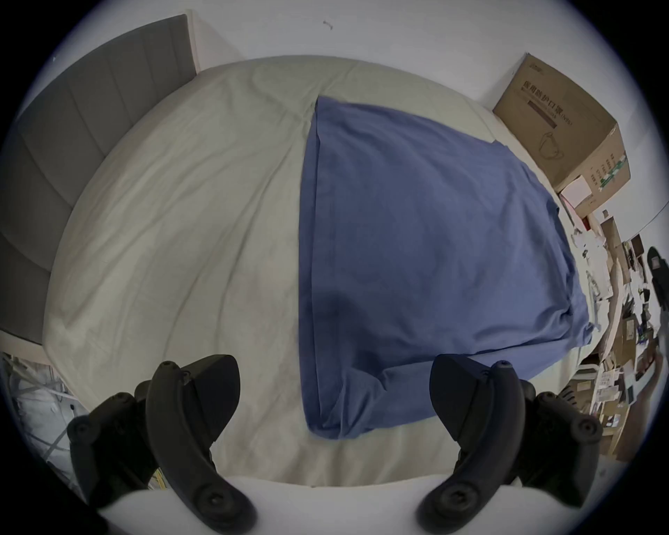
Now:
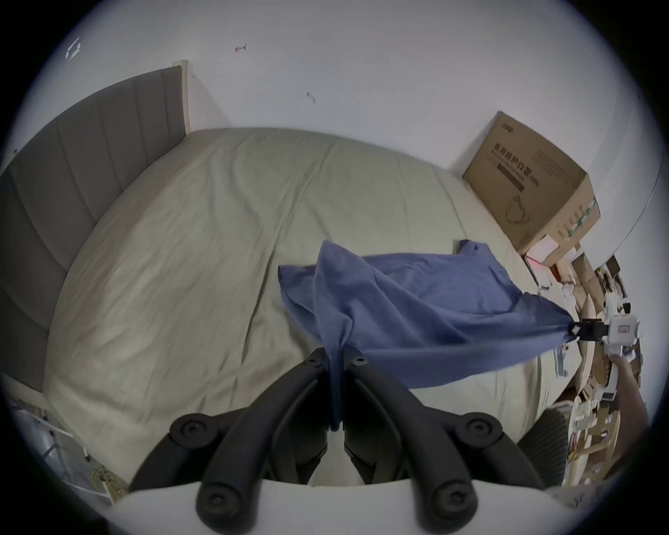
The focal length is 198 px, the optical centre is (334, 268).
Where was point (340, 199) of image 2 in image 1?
[370, 96]
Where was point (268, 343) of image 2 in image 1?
[295, 201]
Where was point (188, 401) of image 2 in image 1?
[179, 287]
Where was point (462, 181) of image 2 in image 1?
[493, 114]
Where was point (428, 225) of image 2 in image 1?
[465, 131]
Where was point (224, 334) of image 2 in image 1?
[238, 197]
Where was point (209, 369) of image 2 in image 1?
[213, 238]
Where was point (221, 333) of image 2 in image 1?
[234, 196]
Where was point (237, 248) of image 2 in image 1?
[259, 126]
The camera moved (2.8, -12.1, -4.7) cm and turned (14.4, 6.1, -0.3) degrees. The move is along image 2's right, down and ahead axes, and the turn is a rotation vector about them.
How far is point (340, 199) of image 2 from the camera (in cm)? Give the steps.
Same point in image 1: (370, 96)
Lens distortion: too large to triangulate
Depth by eye ≈ 46.8 cm
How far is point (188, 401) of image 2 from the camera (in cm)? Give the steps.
Same point in image 1: (179, 287)
Lens distortion: too large to triangulate
Depth by eye ≈ 17.1 cm
